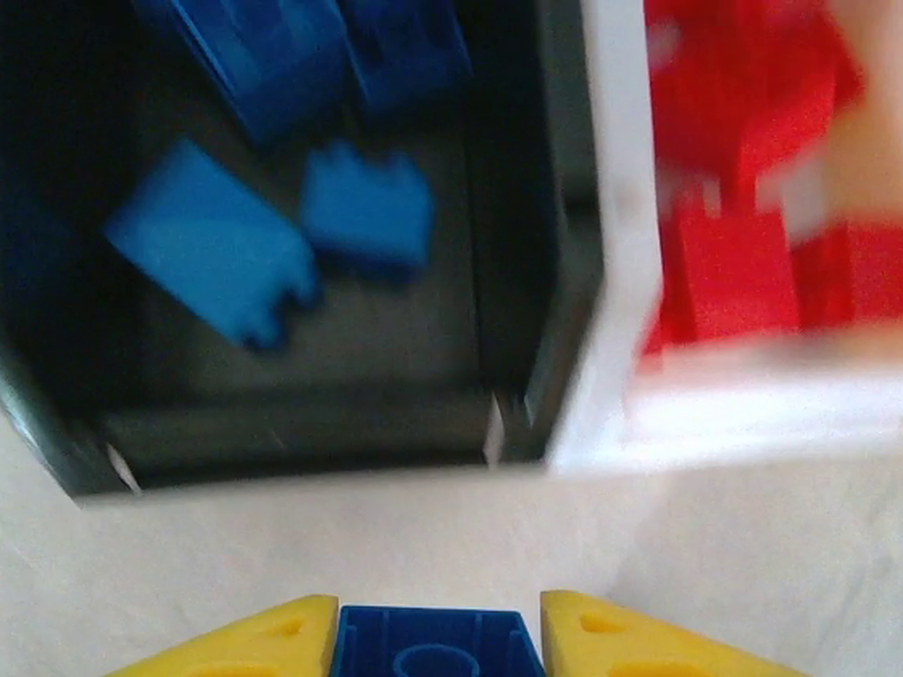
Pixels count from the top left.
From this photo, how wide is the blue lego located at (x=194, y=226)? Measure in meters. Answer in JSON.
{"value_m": 0.031}
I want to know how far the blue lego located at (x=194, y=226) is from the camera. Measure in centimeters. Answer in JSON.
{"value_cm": 15.5}
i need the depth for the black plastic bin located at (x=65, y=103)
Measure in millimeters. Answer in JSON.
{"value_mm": 137}
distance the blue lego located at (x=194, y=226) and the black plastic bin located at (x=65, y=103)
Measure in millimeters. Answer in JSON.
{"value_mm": 36}
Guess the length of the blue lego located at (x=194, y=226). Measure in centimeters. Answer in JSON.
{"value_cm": 4.4}
